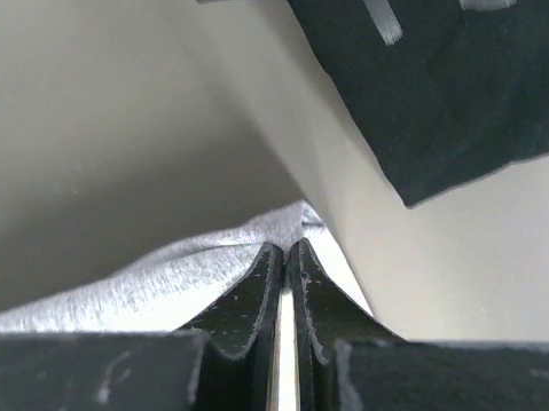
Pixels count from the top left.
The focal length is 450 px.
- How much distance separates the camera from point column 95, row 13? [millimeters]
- 187 millimeters.
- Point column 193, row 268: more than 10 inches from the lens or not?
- No.
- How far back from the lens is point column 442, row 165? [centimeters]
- 17.5 centimeters.
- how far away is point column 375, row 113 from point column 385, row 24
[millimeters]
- 32 millimeters.
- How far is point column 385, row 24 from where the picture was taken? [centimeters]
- 12.3 centimeters.
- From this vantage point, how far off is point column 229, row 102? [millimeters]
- 204 millimeters.
